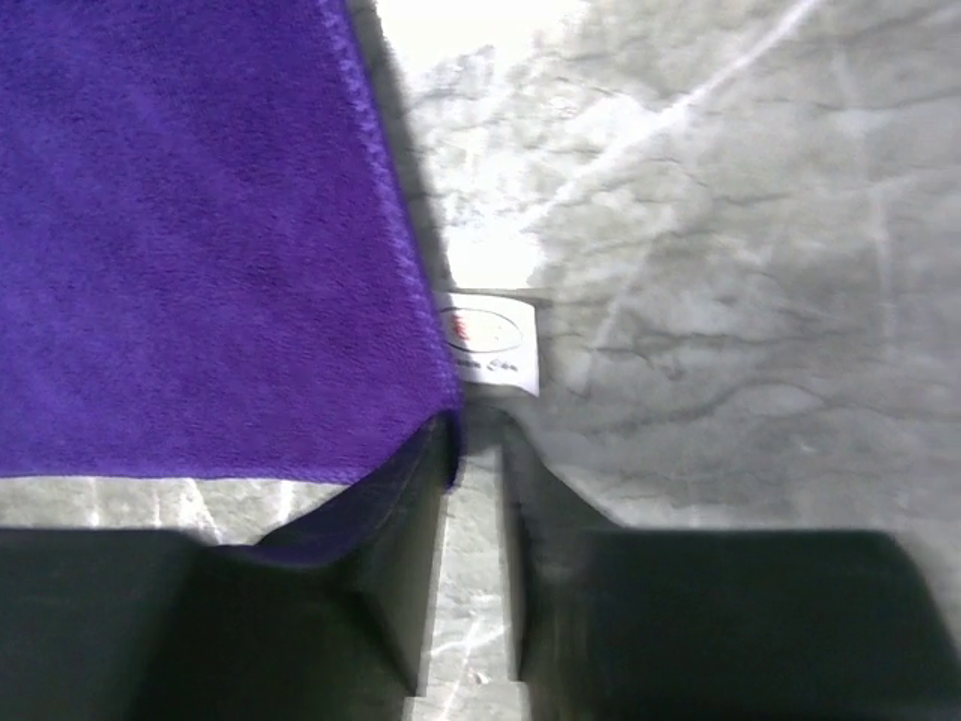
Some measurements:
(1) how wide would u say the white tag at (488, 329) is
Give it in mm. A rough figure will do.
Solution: 22
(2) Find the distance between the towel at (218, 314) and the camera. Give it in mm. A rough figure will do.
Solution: 156
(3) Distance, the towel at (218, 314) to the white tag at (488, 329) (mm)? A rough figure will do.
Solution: 74
